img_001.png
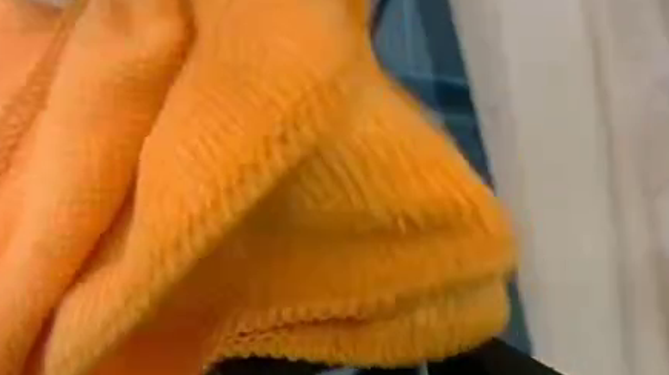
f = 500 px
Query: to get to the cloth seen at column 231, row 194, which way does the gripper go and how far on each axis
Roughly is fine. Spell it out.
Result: Twenty-three millimetres left, thirty-eight millimetres up, twenty-seven millimetres back.
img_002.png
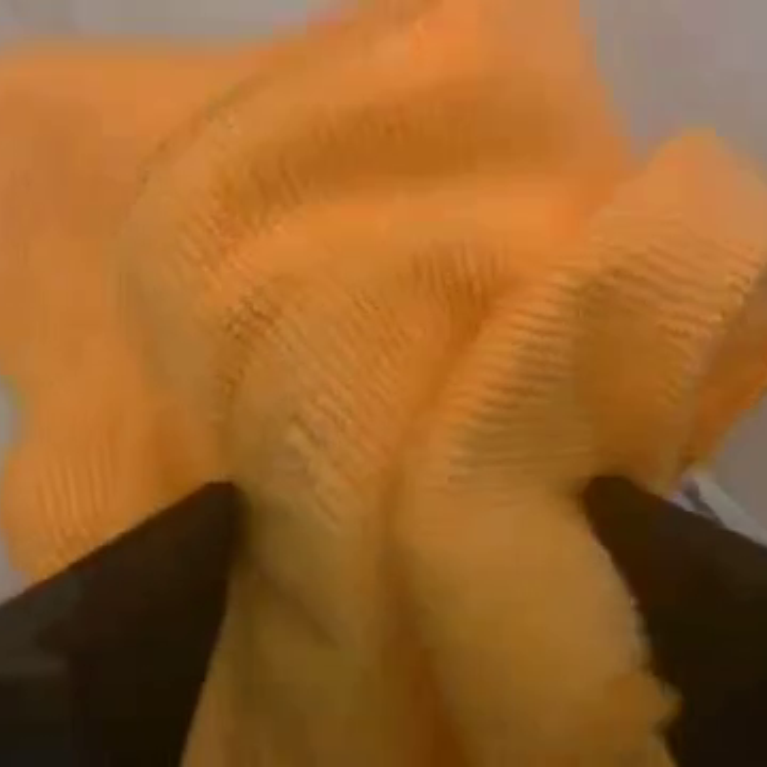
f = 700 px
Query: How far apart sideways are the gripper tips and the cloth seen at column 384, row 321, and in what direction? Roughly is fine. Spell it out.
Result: Five millimetres left.
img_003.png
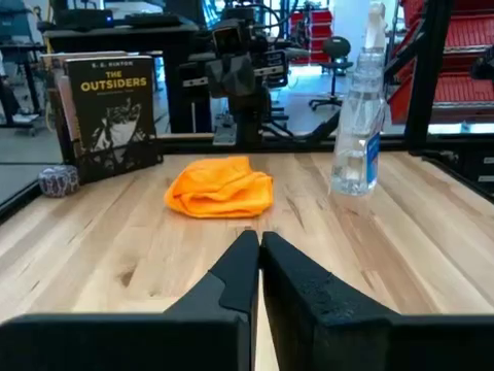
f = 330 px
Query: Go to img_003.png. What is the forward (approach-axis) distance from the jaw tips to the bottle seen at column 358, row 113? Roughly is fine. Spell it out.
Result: Three hundred fifty-nine millimetres.
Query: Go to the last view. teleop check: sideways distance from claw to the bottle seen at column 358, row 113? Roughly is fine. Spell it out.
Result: One hundred fifty-nine millimetres right.
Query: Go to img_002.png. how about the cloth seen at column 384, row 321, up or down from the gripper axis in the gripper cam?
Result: Up.
